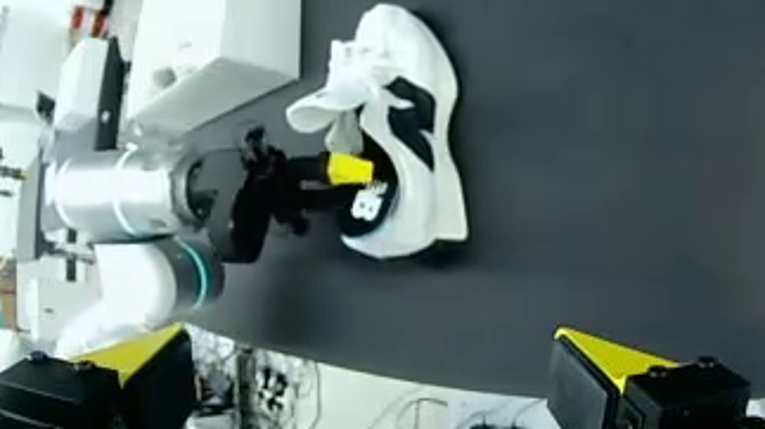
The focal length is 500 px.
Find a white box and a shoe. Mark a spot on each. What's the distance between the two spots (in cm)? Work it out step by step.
White box: pixel (200, 77), depth ~ 70.3 cm
Shoe: pixel (384, 105), depth ~ 46.7 cm
Gap in the image plane ~ 27.8 cm
Depth gap = 70.3 - 46.7 = 23.6 cm
Total distance = sqrt(gap in the image plane**2 + depth gap**2) = sqrt(27.8**2 + 23.6**2) = 36.5 cm
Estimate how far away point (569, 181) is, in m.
0.433
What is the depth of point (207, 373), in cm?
208.8
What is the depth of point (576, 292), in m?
0.413
